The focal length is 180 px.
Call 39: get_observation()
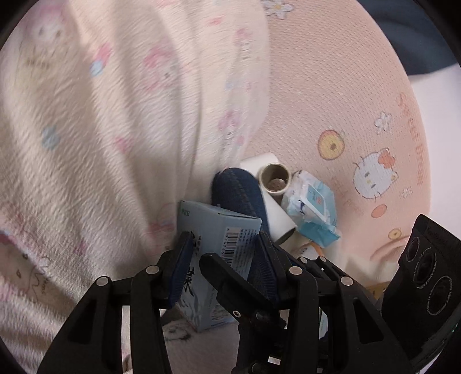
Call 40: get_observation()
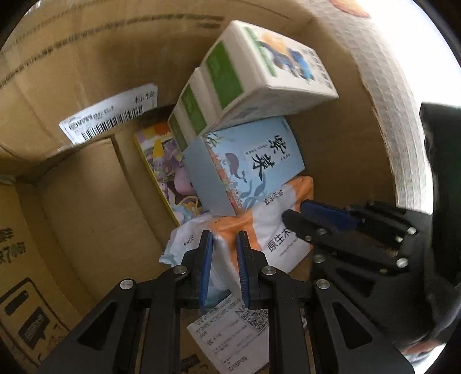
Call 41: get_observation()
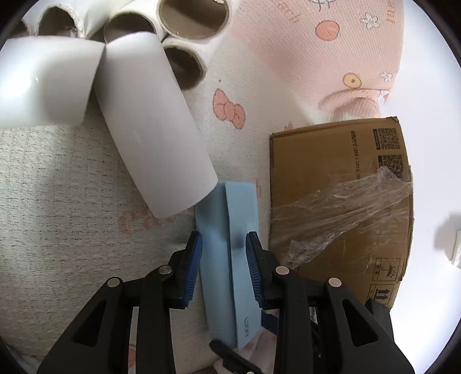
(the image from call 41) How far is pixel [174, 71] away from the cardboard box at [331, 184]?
roughly 198mm
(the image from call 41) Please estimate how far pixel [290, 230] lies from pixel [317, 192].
Close to 60mm.
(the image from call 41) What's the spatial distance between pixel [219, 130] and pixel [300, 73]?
They're about 353mm apart.
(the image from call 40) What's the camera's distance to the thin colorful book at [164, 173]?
That's 180mm.
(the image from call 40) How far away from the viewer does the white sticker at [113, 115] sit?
105mm or so.
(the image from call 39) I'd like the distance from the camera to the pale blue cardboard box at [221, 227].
Around 105mm.
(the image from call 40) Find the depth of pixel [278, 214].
Pixel [278, 214] sits about 151mm away.
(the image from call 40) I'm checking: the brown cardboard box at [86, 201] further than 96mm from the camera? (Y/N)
Y
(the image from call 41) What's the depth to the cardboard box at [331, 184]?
The camera is 187mm from the cardboard box at [331, 184].
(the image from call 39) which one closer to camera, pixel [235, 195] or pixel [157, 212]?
Going with pixel [157, 212].
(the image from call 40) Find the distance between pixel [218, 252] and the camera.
Maybe 128mm.
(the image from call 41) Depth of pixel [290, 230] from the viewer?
It's about 215mm away.
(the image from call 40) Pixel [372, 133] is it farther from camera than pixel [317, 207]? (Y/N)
N
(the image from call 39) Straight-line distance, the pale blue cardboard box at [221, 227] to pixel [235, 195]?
Just about 74mm.
